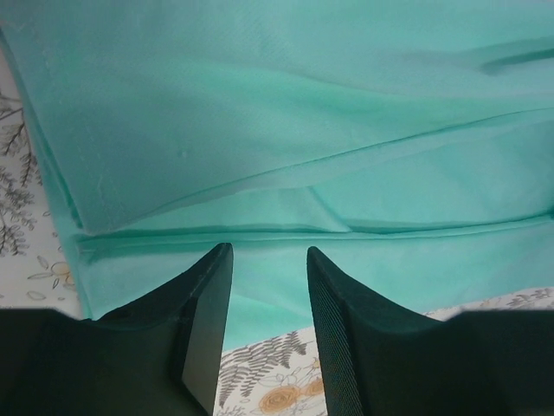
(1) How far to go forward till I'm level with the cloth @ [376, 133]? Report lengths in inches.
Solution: 3.2 in.
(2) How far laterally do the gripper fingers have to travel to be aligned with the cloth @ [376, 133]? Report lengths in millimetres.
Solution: Right 63 mm.
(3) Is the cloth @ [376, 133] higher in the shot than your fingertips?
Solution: Yes.
